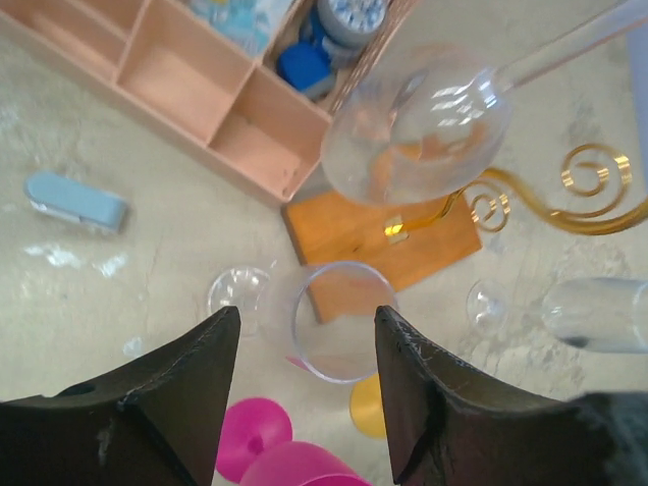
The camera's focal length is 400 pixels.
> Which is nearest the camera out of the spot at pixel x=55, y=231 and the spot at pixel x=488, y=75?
That's the spot at pixel x=488, y=75.
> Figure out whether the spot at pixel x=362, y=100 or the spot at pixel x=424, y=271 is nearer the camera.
The spot at pixel x=362, y=100.
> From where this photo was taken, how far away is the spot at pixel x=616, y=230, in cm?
That's 21.5 cm.
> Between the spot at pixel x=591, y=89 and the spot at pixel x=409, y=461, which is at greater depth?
The spot at pixel x=591, y=89 is deeper.
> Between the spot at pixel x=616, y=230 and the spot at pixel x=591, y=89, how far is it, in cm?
roughly 52.4 cm
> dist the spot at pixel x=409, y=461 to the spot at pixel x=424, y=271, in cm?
I'd say 34.7 cm.
